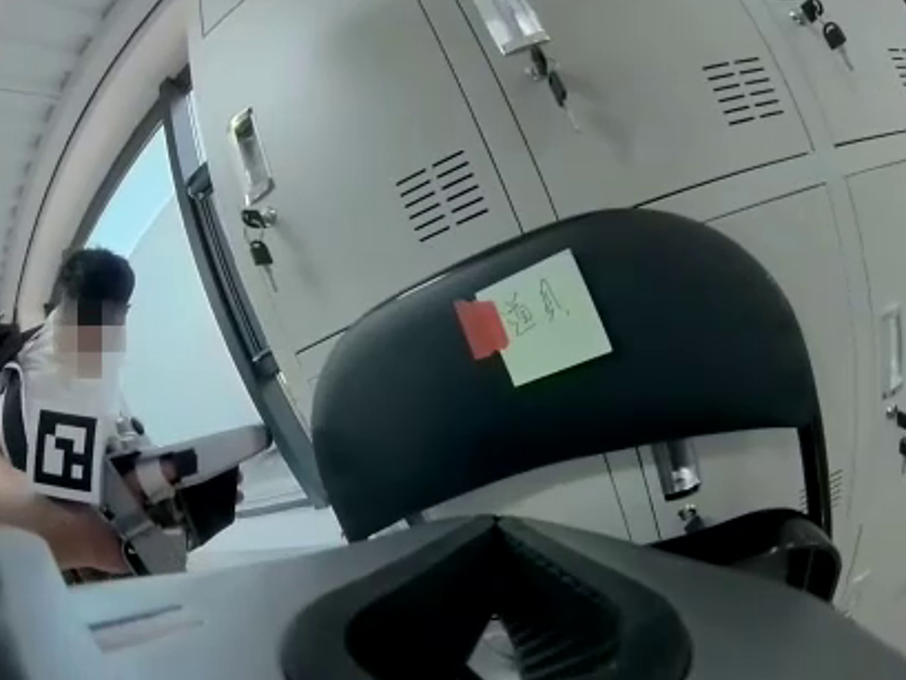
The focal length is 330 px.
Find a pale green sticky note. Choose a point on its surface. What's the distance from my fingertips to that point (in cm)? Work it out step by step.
Where the fingertips would meet: pixel (478, 512), depth ≈ 10.7 cm
Pale green sticky note: pixel (552, 326), depth ≈ 23.1 cm
Forward = object depth − fingertip depth = 23.1 − 10.7 = 12.4 cm
Right of the fingertips ≈ 4.4 cm
Down from the fingertips ≈ -7.3 cm
Straight-line distance = √(forward² + right² + down²) = √(12.4² + 4.4² + (-7.3)²) = 15.0 cm
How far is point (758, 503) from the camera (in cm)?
29.4
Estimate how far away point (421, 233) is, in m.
0.273
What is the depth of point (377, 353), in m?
0.270
